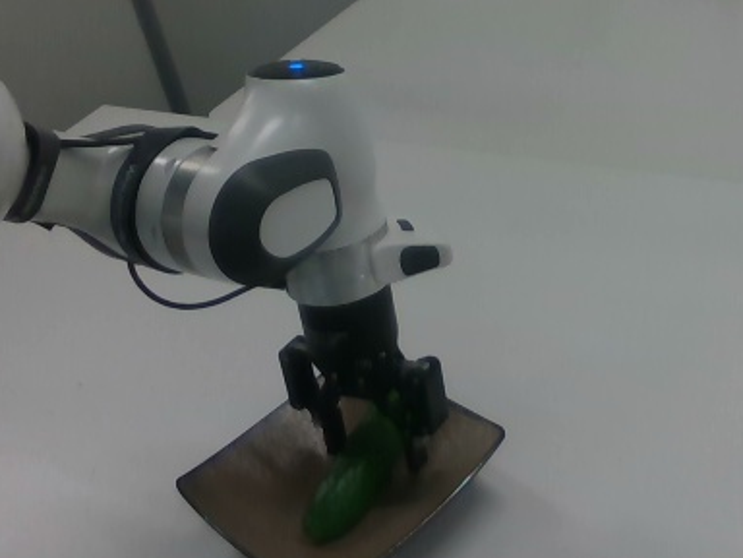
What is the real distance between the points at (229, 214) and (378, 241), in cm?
14.9
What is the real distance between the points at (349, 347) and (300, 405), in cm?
11.6
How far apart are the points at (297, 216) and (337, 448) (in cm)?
29.1
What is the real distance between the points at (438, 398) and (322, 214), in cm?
20.5
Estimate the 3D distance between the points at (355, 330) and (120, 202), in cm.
20.1
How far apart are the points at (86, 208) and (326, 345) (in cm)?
20.9
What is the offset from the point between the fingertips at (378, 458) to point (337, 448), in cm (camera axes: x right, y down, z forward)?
-3.6, -0.6, 1.1
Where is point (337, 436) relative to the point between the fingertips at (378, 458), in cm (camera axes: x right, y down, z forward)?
-3.6, -1.6, 1.0
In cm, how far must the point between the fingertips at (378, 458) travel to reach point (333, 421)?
4.9
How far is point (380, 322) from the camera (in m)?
0.909
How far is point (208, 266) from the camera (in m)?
0.776
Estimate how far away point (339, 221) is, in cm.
85.5
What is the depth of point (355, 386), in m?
0.949
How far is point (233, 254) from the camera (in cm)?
76.9
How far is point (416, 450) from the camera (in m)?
0.957
